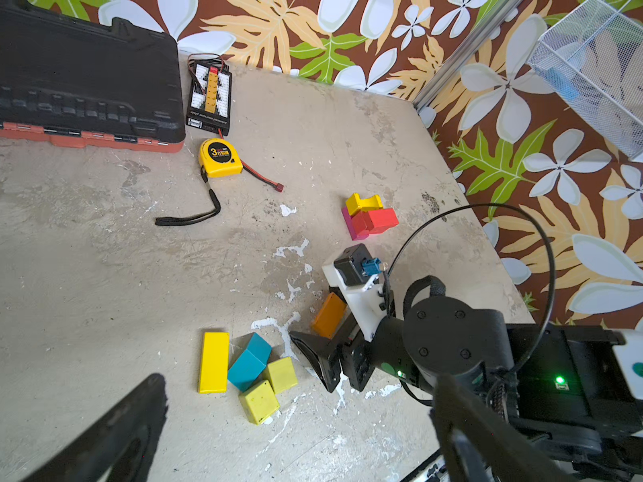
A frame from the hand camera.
Taking depth into account, what's the distance between the yellow brick at <213, 360> and the spot at <247, 352>, in cm?
Answer: 3.7
How far away does the spot at <8, 162> sit from the point where this was shot, in cm?
Answer: 27.9
Judging from the image, how far is the teal block at <249, 362> from the spot at <8, 162>, in cm?
Answer: 34.8
Quick check: how far is the spot at <37, 396> from the spot at <516, 21>, in cm?
Answer: 106.8
Say which is more distant from the camera: the yellow brick at <213, 360> or the spot at <516, 21>.
Answer: spot at <516, 21>
